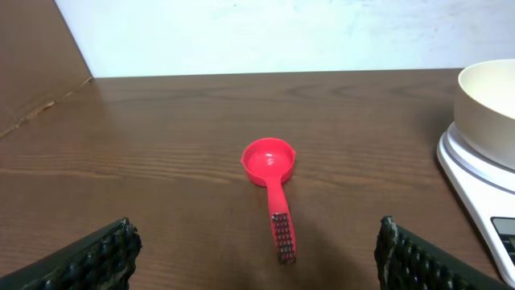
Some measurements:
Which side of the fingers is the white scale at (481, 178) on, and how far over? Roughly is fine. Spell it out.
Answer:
Twenty-four centimetres to the right
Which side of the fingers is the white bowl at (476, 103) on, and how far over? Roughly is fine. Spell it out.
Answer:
Twenty-one centimetres to the right
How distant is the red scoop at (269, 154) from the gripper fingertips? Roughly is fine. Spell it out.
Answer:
Twenty-five centimetres
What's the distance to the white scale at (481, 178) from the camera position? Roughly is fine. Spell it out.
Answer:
Twenty-seven centimetres
